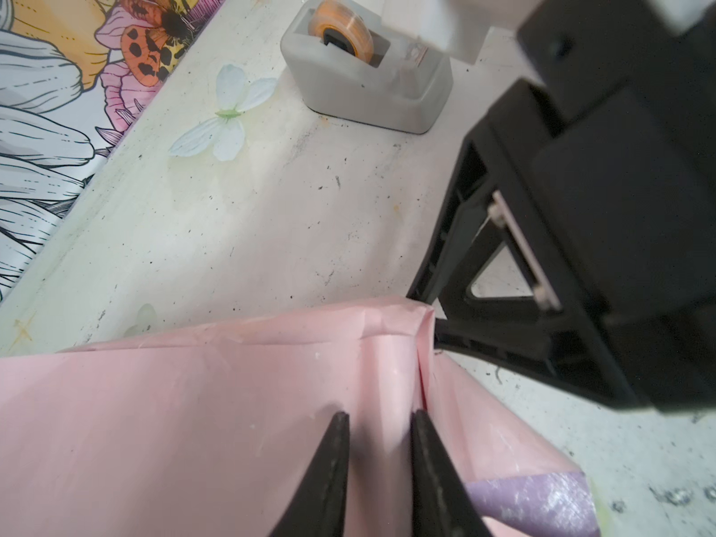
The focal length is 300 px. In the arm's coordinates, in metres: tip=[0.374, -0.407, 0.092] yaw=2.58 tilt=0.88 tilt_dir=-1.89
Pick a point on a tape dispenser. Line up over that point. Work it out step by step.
Tape dispenser: at (370, 77)
Spot straight below the gripper: (379, 433)
Gap right in the picture ≈ -0.015 m
Gap up in the picture ≈ 0.193 m
Picture right, in the arm's axes = (cos(yaw), sin(yaw)) = (cos(2.58), sin(2.58)) = (-0.846, 0.533)
Picture up, in the arm's axes = (-sin(yaw), cos(yaw)) = (-0.533, -0.846)
Move = gap right · picture right + gap up · picture up = -0.015 · (-0.846, 0.533) + 0.193 · (-0.533, -0.846) = (-0.090, -0.171) m
New position = tip + move = (0.374, -0.407) + (-0.090, -0.171) = (0.284, -0.578) m
Length of the move = √((-0.090)² + (-0.171)²) = 0.193 m
Lined up to begin with (within 0.02 m)? 0.193 ≥ 0.02, so no
